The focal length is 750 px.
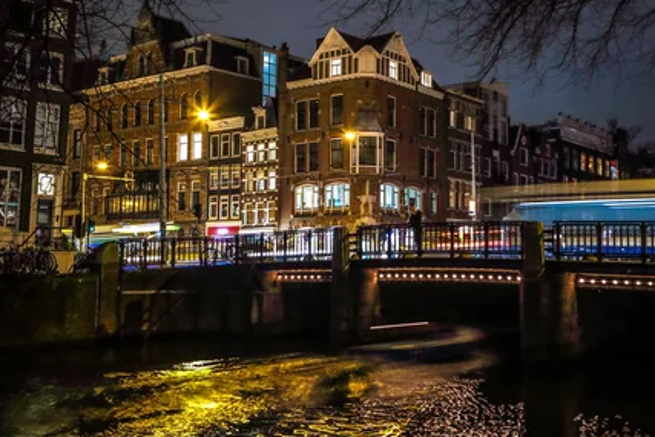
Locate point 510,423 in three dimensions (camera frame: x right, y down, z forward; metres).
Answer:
(3.80, 4.27, 15.57)

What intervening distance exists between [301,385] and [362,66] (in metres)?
39.6

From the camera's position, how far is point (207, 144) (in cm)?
6366

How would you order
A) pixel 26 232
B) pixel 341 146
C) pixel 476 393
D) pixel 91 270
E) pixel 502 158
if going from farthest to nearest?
1. pixel 502 158
2. pixel 341 146
3. pixel 26 232
4. pixel 91 270
5. pixel 476 393

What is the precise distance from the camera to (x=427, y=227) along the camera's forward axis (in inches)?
1142

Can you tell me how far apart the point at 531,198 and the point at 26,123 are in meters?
29.0

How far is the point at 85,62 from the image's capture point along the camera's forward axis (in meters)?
9.56

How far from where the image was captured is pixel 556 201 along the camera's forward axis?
39124 mm

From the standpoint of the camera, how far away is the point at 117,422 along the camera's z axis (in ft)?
53.1

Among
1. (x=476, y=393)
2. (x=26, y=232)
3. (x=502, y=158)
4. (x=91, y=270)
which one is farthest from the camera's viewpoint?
(x=502, y=158)

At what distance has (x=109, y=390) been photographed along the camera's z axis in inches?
788

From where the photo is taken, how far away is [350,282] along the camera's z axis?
2835cm

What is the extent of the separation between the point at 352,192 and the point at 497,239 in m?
31.1

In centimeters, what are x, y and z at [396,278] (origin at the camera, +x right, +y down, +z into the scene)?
(253, 218, 2734)

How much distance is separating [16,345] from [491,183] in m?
52.0

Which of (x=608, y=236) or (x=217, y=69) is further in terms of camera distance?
(x=217, y=69)

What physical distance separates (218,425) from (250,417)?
90 cm

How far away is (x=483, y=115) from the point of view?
232 feet

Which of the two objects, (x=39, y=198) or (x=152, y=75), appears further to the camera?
(x=152, y=75)

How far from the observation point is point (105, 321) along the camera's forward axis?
3020 cm

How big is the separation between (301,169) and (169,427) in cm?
4418

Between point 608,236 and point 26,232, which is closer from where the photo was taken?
point 608,236

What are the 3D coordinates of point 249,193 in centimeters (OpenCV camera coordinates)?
(-638, -203, 6162)
